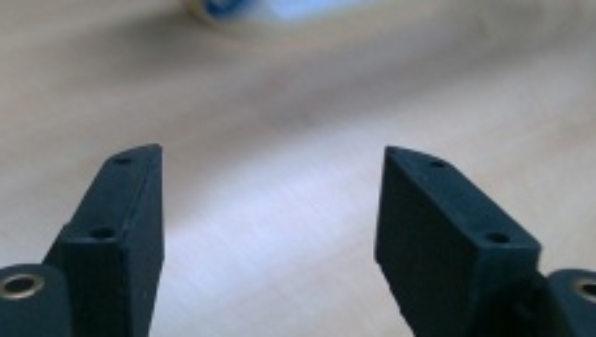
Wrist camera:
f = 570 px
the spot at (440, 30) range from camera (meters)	0.292
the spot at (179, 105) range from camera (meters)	0.210
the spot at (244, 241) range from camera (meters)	0.182
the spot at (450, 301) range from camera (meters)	0.081
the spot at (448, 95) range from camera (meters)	0.261
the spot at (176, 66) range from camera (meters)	0.222
